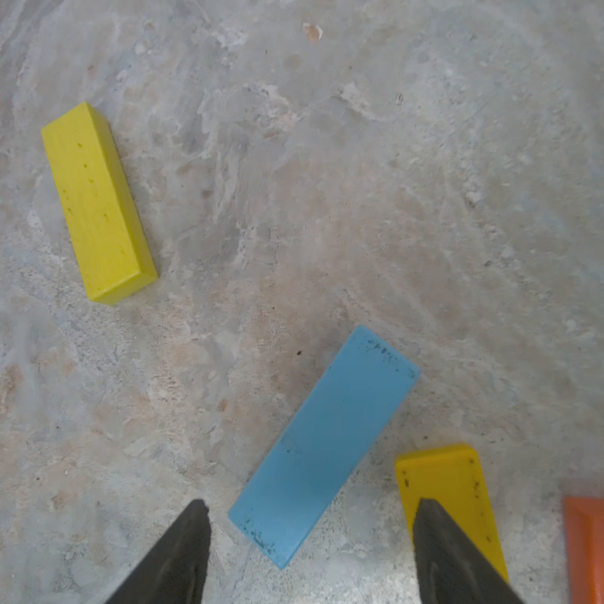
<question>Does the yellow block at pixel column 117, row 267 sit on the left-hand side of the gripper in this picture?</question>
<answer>Yes.</answer>
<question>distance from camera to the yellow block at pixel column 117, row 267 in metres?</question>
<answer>0.152</answer>
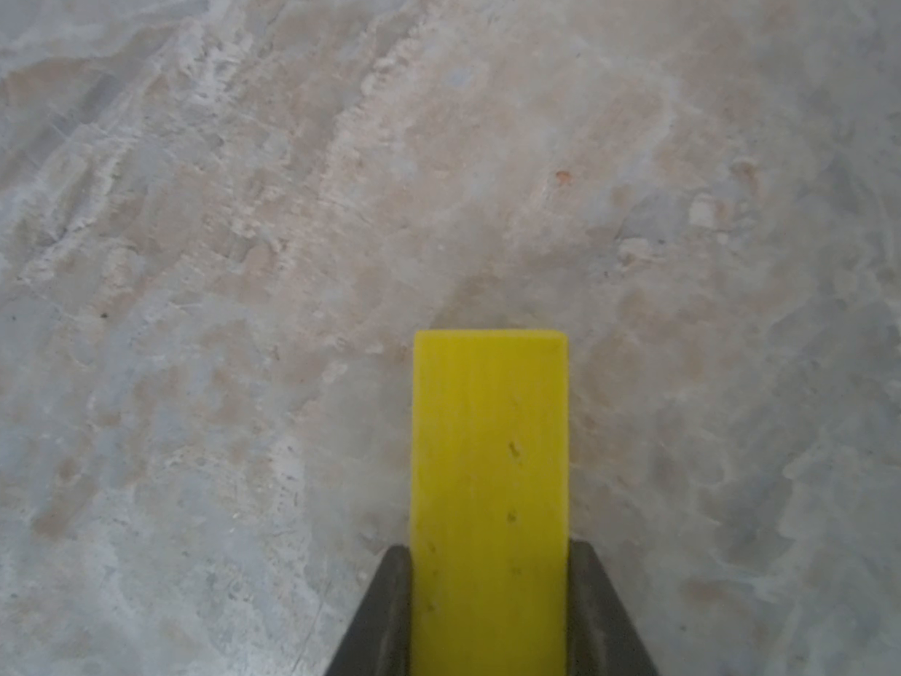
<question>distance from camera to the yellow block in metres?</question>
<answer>0.086</answer>
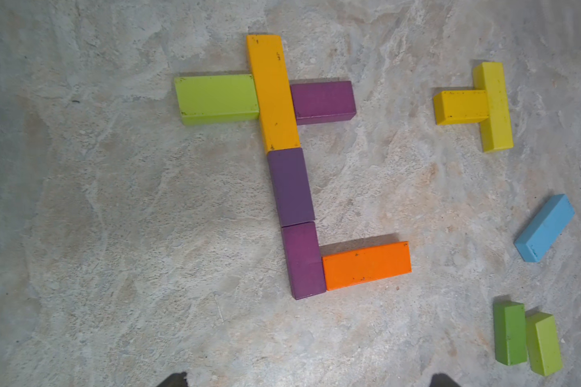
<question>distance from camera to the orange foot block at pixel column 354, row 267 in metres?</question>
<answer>0.234</answer>
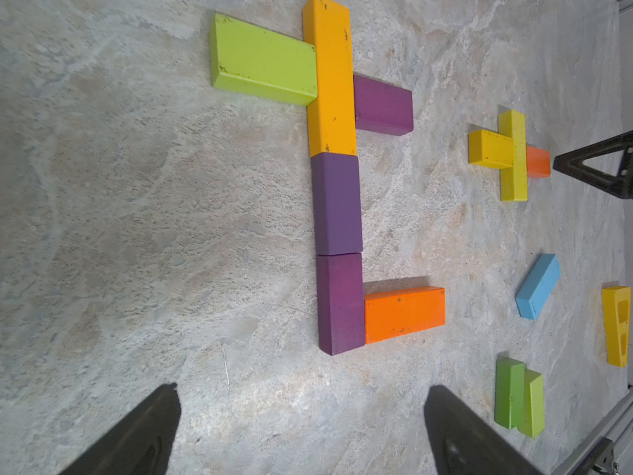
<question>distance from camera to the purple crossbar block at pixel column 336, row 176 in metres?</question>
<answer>0.176</answer>
